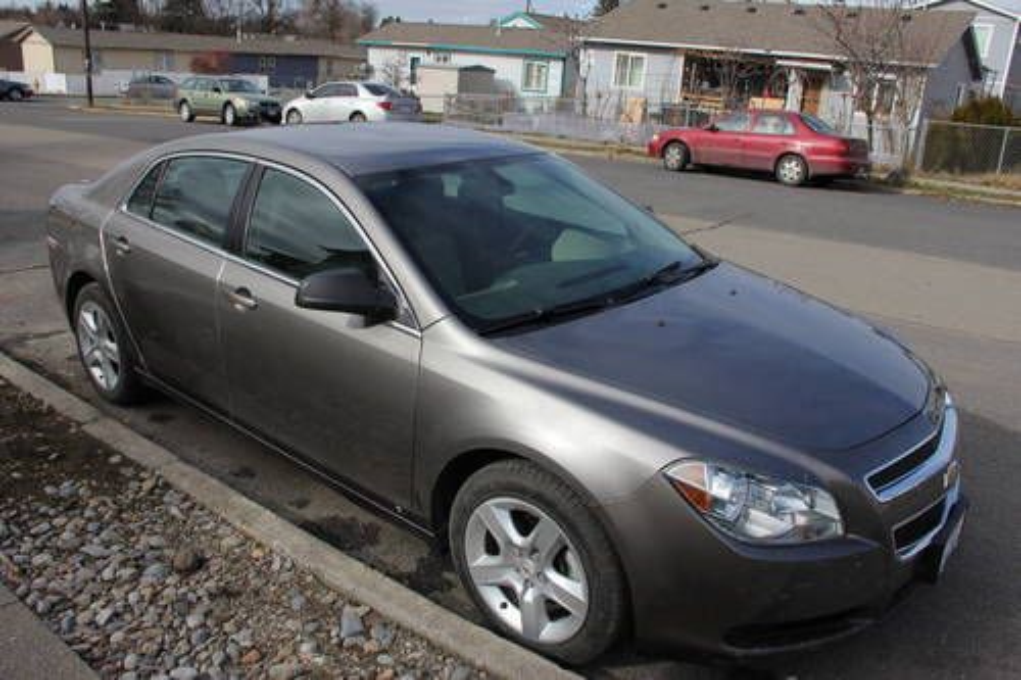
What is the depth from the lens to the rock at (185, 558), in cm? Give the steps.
Edges: (171, 560), (204, 560)
Physical span across the view ≈ 12.7 cm
Span in pixels = 204 − 171 = 33 px
Focal length ≈ 910 px
Distance from the camera = focal length × physical span / span in pixels = 910 × 12.7 / 33 = 350.2 cm
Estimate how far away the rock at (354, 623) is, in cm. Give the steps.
Edges: (351, 605), (351, 637)
Physical span across the view ≈ 10.9 cm
Span in pixels = 637 − 605 = 32 px
Distance from the camera = focal length × physical span / span in pixels = 910 × 10.9 / 32 = 310.0 cm
